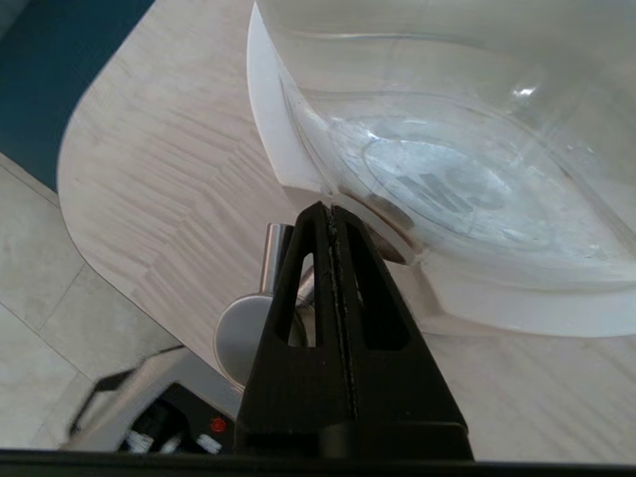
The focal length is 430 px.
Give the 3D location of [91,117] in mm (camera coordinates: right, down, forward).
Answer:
(-250, -133, 445)

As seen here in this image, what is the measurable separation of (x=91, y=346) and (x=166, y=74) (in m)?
0.991

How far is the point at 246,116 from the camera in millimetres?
415

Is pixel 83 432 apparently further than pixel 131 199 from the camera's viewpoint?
Yes

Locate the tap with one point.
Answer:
(271, 252)

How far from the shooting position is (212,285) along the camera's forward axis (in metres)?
0.387

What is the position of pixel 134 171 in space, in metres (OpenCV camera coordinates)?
(-0.192, -0.070, 0.425)

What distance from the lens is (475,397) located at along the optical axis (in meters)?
0.341

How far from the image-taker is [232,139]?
1.356ft

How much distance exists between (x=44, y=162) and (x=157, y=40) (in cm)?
50.3

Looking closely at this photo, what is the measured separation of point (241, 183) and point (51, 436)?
1167 mm

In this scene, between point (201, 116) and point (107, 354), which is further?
point (107, 354)

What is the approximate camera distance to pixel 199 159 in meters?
0.416

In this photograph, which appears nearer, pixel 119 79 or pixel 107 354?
pixel 119 79

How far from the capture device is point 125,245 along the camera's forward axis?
41.1 cm

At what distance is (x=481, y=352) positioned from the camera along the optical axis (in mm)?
347

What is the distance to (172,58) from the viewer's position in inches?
17.48

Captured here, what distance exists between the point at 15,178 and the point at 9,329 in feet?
1.613
